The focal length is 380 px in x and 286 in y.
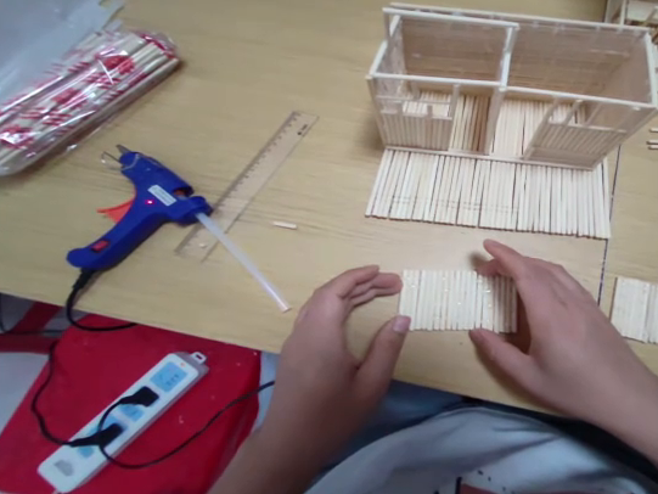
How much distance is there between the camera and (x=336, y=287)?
0.269 metres

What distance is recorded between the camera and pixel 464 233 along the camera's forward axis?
1.043ft

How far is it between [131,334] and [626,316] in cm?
64.7

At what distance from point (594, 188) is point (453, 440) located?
314 mm

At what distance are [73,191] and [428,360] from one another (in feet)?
1.193

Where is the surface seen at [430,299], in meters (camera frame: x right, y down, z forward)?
(0.081, 0.055, 0.309)

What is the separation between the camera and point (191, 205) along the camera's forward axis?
360 millimetres

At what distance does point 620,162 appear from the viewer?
29.7 centimetres

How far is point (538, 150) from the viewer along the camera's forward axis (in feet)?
0.942

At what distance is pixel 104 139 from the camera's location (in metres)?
0.421

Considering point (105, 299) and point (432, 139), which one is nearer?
point (432, 139)

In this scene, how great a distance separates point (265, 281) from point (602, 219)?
0.962 ft

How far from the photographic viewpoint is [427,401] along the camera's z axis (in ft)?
1.451

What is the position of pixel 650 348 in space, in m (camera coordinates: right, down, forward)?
(0.244, 0.107, 0.262)

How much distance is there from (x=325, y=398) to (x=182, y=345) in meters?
0.456

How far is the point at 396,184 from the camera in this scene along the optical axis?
1.106 ft

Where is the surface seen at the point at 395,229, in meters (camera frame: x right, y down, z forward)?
(0.058, -0.020, 0.332)

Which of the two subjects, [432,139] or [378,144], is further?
[378,144]

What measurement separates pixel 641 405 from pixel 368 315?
19.3cm

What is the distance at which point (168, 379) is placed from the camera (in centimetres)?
59.9
